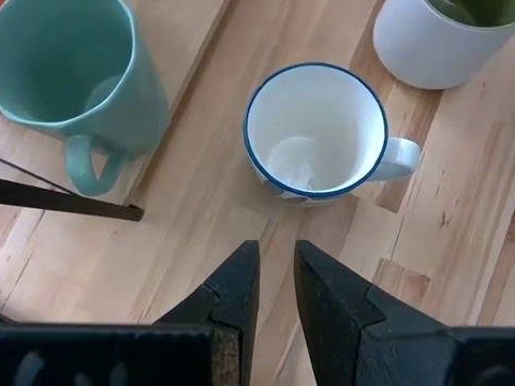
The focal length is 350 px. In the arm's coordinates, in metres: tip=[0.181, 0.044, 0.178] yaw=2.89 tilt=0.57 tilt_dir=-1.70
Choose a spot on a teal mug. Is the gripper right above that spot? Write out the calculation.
Teal mug: at (70, 84)
Spot straight below the gripper: (278, 266)
Error right in the image ≈ -0.146 m
Error up in the image ≈ 0.126 m
Image right, in the arm's axes = (cos(yaw), sin(yaw)) = (cos(2.89), sin(2.89)) = (-0.969, 0.249)
Image up, in the arm's axes = (-sin(yaw), cos(yaw)) = (-0.249, -0.969)
Move = error right · image right + error up · image up = -0.146 · (-0.969, 0.249) + 0.126 · (-0.249, -0.969) = (0.110, -0.158) m
New position = tip + move = (0.181, 0.044) + (0.110, -0.158) = (0.291, -0.114) m
Distance to move = √(0.110² + (-0.158)²) = 0.193 m
Lined up (within 0.02 m)? 0.193 ≥ 0.02, so no
